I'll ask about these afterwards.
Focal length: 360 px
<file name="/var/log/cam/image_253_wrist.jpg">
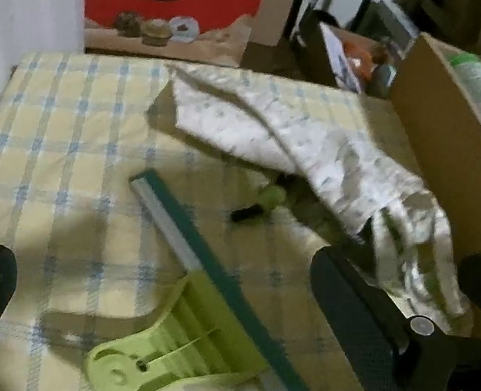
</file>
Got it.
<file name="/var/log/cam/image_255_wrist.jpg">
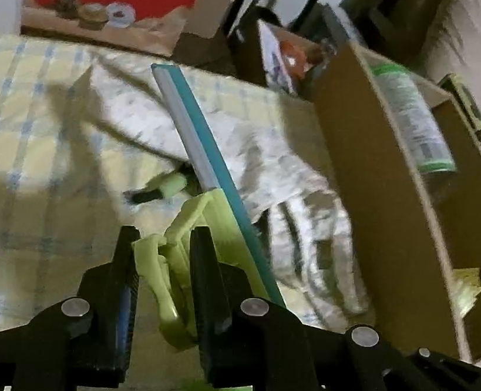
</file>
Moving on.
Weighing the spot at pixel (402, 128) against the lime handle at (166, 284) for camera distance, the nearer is the lime handle at (166, 284).
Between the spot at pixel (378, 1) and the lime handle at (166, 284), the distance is 1155 mm.
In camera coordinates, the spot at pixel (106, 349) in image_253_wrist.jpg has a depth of 155 mm.
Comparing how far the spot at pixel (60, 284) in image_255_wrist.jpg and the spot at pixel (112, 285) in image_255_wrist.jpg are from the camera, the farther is the spot at pixel (60, 284) in image_255_wrist.jpg.
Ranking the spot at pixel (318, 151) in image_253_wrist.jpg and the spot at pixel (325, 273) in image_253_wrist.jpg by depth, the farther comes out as the spot at pixel (318, 151) in image_253_wrist.jpg.
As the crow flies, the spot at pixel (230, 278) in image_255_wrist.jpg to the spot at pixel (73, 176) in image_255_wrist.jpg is 186 mm.
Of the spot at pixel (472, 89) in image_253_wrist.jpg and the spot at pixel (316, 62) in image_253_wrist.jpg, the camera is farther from the spot at pixel (316, 62) in image_253_wrist.jpg.
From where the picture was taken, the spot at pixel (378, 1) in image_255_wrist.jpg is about 968 mm away.
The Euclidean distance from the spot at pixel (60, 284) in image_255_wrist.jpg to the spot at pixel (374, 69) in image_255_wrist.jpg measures 370 mm.
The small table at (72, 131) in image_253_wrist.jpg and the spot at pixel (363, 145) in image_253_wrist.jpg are 231 mm apart.
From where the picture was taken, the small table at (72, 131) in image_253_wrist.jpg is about 252 mm away.
